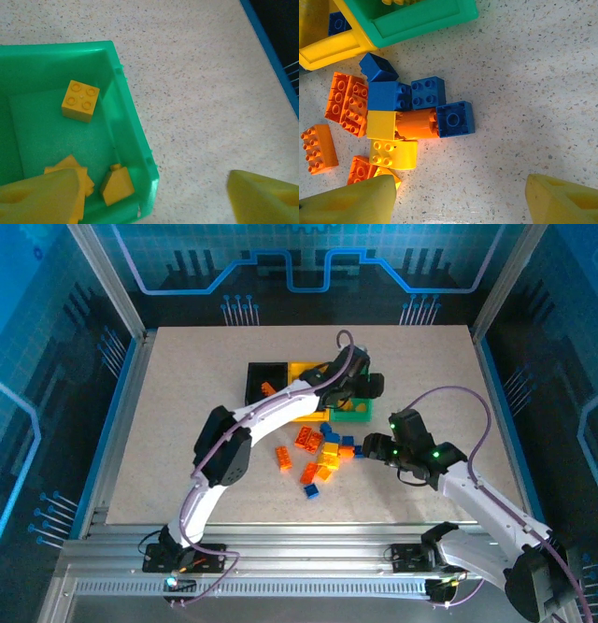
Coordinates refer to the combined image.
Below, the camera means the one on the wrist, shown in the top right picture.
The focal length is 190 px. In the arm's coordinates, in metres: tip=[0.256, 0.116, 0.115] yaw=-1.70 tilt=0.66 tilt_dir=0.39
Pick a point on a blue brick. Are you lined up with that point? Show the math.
Blue brick: pixel (338, 23)
Spot straight below the gripper: (498, 157)
Gap right in the image ~ -0.197 m
Gap up in the image ~ 0.169 m
Image right, in the arm's axes = (cos(yaw), sin(yaw)) = (cos(-1.70), sin(-1.70)) = (-0.129, -0.992)
Image up, in the arm's axes = (-sin(yaw), cos(yaw)) = (0.992, -0.129)
Move = gap right * image right + gap up * image up = -0.197 * (-0.129, -0.992) + 0.169 * (0.992, -0.129) = (0.193, 0.174) m
New position = tip + move = (0.256, 0.116) + (0.193, 0.174) = (0.449, 0.290) m
Distance to move = sqrt(0.193**2 + 0.174**2) = 0.260 m
Lined up (within 0.02 m)? 0.260 >= 0.02, so no
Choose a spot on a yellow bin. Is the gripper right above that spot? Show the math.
Yellow bin: pixel (328, 49)
Spot straight below the gripper: (498, 157)
Gap right in the image ~ -0.193 m
Gap up in the image ~ 0.128 m
Image right, in the arm's axes = (cos(yaw), sin(yaw)) = (cos(-1.70), sin(-1.70)) = (-0.129, -0.992)
Image up, in the arm's axes = (-sin(yaw), cos(yaw)) = (0.992, -0.129)
Move = gap right * image right + gap up * image up = -0.193 * (-0.129, -0.992) + 0.128 * (0.992, -0.129) = (0.152, 0.175) m
New position = tip + move = (0.256, 0.116) + (0.152, 0.175) = (0.408, 0.291) m
Distance to move = sqrt(0.152**2 + 0.175**2) = 0.232 m
Lined up (within 0.02 m)? 0.232 >= 0.02, so no
